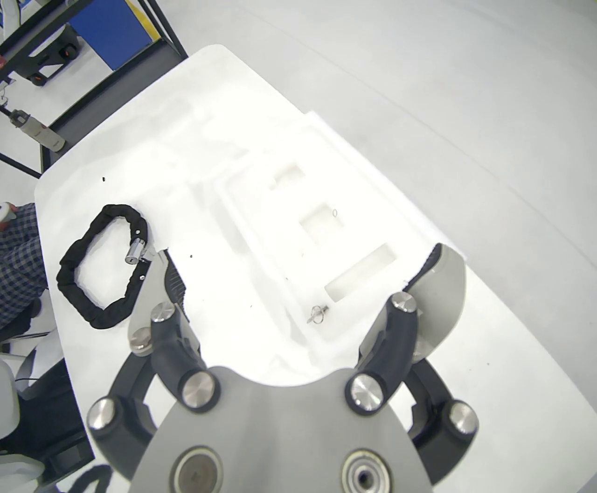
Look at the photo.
Given pixel (x=328, y=91) and pixel (x=106, y=254), return the one closer to the camera.
Answer:
pixel (x=106, y=254)
Given pixel (x=349, y=423) and pixel (x=217, y=158), return the one closer to the camera.
Answer:
pixel (x=349, y=423)
Given pixel (x=205, y=133) and pixel (x=200, y=394), return the one closer to the camera.
Answer:
pixel (x=200, y=394)
Pixel (x=160, y=199) — depth (m)? Leave out the unit.
Answer:
0.414
Could you work out the distance between pixel (x=200, y=394) and pixel (x=106, y=254) (m)? Leave out the unit.
Answer:
0.472
how far apart pixel (x=349, y=423) and pixel (x=160, y=199)
(Unit: m) Leave out the unit.
Answer:
0.460
How distant is pixel (x=205, y=133) from pixel (x=328, y=91) (m)? Leave out the unit.
Answer:
0.950
